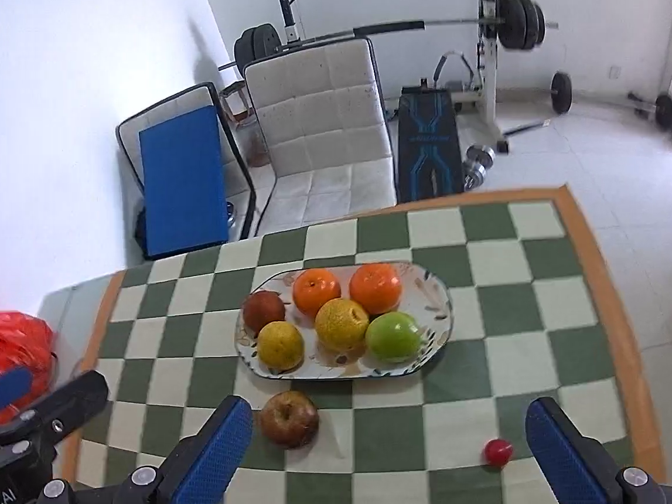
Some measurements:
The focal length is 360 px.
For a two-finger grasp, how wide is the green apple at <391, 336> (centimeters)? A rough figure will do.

My estimate is 6 cm.

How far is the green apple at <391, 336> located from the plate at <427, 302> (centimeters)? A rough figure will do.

Around 9 cm, point to point.

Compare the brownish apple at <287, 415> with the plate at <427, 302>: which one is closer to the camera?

The closer one is the brownish apple.

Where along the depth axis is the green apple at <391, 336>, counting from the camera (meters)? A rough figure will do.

Close to 0.39 m.

